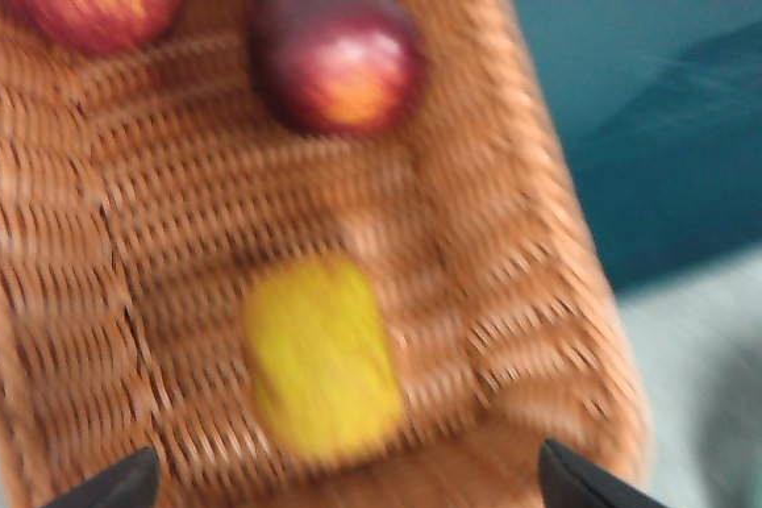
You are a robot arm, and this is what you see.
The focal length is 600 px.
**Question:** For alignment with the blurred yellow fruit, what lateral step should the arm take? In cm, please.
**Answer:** Just about 1.0 cm to the left.

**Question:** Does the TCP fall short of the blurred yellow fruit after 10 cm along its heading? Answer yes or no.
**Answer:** No

